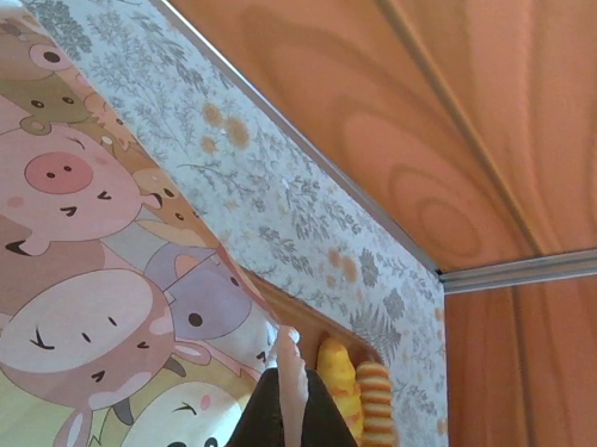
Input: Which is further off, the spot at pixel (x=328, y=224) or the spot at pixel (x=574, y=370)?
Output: the spot at pixel (x=574, y=370)
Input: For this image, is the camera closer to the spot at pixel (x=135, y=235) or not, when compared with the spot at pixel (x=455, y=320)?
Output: yes
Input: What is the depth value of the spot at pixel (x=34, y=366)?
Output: 5.7 inches
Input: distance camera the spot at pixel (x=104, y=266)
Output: 6.9 inches
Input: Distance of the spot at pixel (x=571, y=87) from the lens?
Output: 22.5 inches
